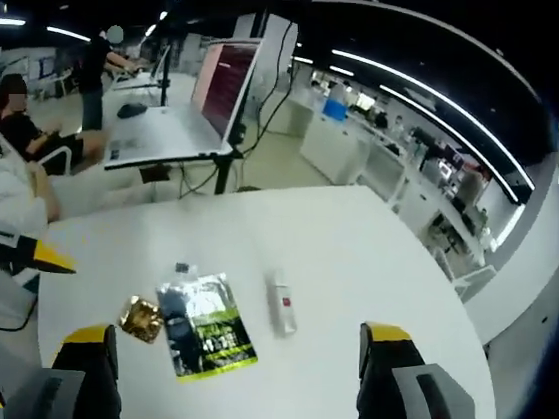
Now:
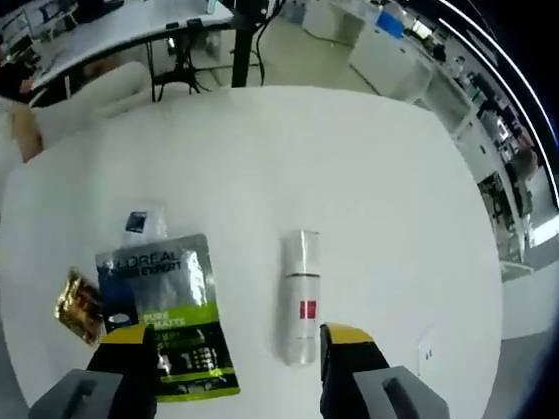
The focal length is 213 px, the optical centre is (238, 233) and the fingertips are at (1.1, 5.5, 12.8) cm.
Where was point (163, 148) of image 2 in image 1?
[189, 228]
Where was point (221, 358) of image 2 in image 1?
[243, 338]
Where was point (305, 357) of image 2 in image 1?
[288, 326]
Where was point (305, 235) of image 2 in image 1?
[278, 270]
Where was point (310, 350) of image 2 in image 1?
[291, 321]
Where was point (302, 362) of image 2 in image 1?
[287, 329]
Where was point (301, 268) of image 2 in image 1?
[278, 283]
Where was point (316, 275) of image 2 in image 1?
[287, 286]
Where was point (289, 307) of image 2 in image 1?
[276, 302]
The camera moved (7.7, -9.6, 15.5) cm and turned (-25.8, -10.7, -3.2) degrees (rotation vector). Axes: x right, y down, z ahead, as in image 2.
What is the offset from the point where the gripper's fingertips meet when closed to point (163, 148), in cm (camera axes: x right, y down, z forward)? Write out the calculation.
Match in image 1: (189, 228)
Lens distortion: too large to triangulate
Depth ≈ 23.1 cm
Right of the camera ≈ -9.0 cm
Down from the camera ≈ -10.3 cm
From the fingertips = (right, down, depth) − fingertips = (-9.0, -10.3, 23.1) − (1.1, 5.5, 12.8) = (-10.1, -15.8, 10.3) cm
Would the fingertips close on that exact spot? no
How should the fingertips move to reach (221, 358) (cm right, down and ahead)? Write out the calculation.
Match in image 1: (243, 338)
Lens distortion: significant, but it mostly cancels in the depth
Corrected for the turn = (243, 338) rotated by (25.8, 10.7, 3.2) degrees = (279, 237)
Shift in y = 237 − 358 = -121 px
Pixels from centre = 237 − 233 = 4 px
Depth = (focal length × move down − pixels from centre × move ahead) / shift = (213 × (-9.6) − 4 × 15.5) / (-121) = (-2044.8 − 62) / (-121) = -2106.8 / (-121) = 17.4 cm
Right of the camera ≈ -1.6 cm
Down from the camera ≈ 11.7 cm
From the fingertips = (right, down, depth) − fingertips = (-1.6, 11.7, 17.4) − (1.1, 5.5, 12.8) = (-2.7, 6.2, 4.6) cm
Would the fingertips close on that exact spot? no
